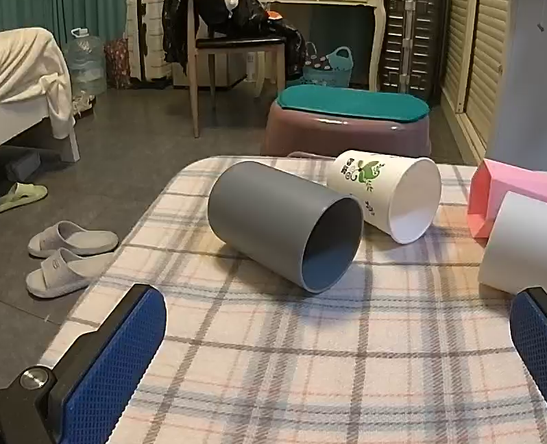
1. So which is further, the purple stool near (349, 126) or the grey cup near (284, 225)?
The purple stool.
2. So which is further, pixel (88, 212) or the white printed paper cup near (387, 192)?
Pixel (88, 212).
3. So which is further, the plaid-covered table near (353, 386) or pixel (16, 201)?
Pixel (16, 201).
